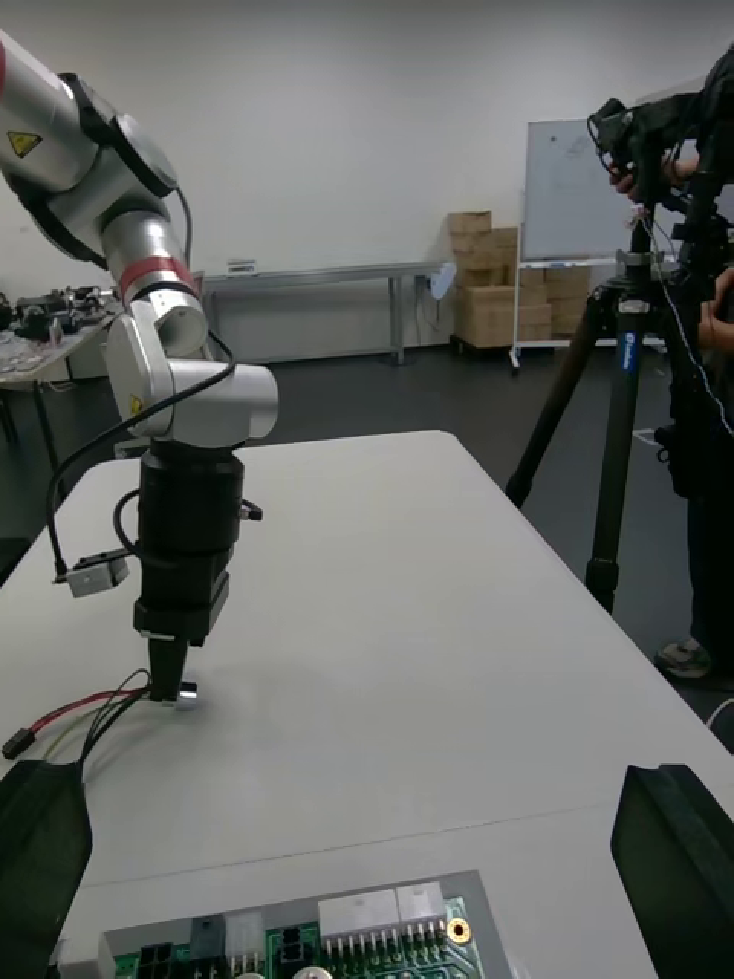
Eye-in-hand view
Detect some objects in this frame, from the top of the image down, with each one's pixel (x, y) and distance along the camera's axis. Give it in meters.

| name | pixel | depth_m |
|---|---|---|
| whiteboard | [571, 207] | 4.459 |
| cardboard box | [474, 221] | 4.968 |
| cardboard box | [502, 237] | 4.964 |
| cardboard box | [461, 242] | 5.038 |
| cardboard box | [528, 277] | 4.822 |
| cardboard box | [465, 277] | 5.145 |
| grey metal table | [216, 288] | 5.019 |
| cardboard box | [529, 295] | 4.877 |
| black tripod | [629, 308] | 0.966 |
| cardboard box | [561, 309] | 4.964 |
| cardboard box | [531, 315] | 4.939 |
| cardboard box | [568, 326] | 5.017 |
| cardboard box | [490, 328] | 4.993 |
| cardboard box | [543, 331] | 4.995 |

